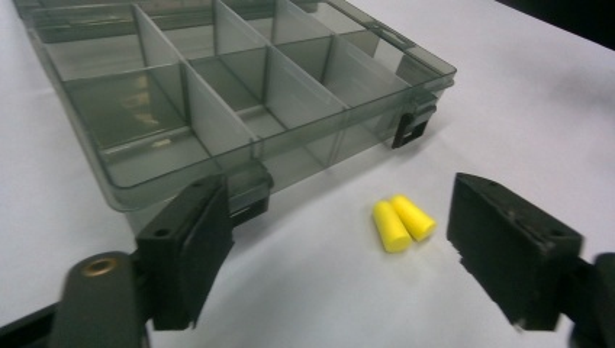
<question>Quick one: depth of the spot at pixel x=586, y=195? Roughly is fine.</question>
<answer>0.20 meters</answer>
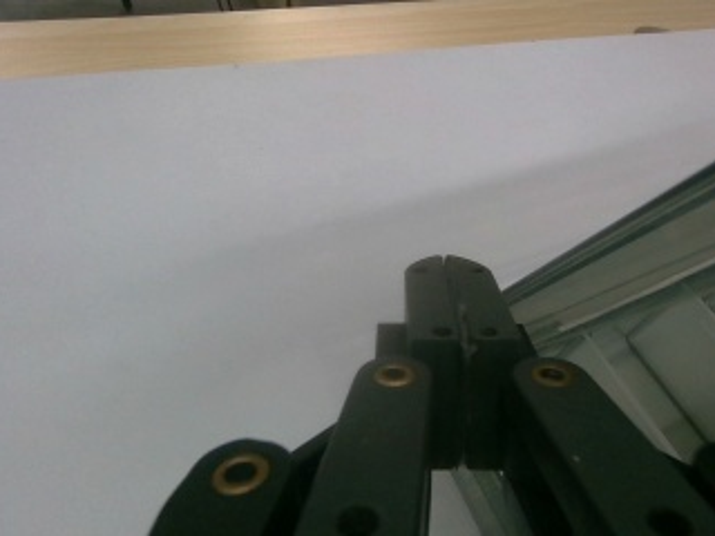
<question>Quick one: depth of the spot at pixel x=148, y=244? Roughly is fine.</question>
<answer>0.21 meters</answer>
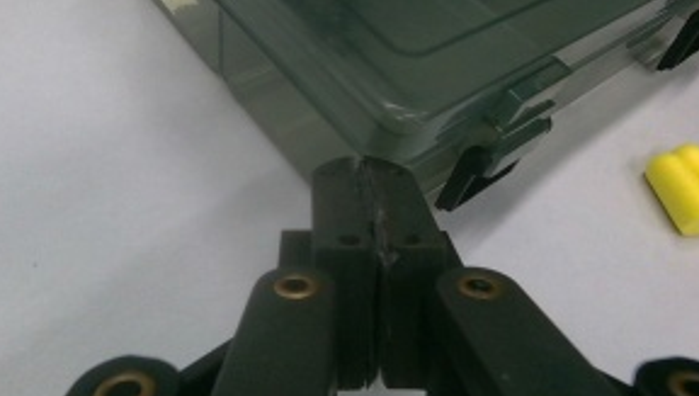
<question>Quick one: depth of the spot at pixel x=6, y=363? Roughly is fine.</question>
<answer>0.10 meters</answer>
